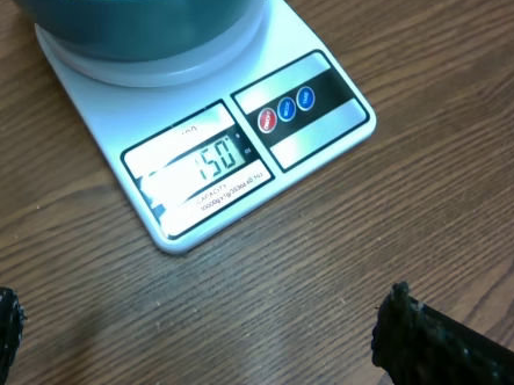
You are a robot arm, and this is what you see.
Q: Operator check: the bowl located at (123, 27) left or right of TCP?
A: left
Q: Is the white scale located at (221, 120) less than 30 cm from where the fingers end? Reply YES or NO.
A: YES
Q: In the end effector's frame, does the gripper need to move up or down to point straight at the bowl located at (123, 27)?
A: up
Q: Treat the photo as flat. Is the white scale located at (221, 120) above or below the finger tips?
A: above
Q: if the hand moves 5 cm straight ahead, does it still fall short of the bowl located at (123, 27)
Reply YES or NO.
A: YES
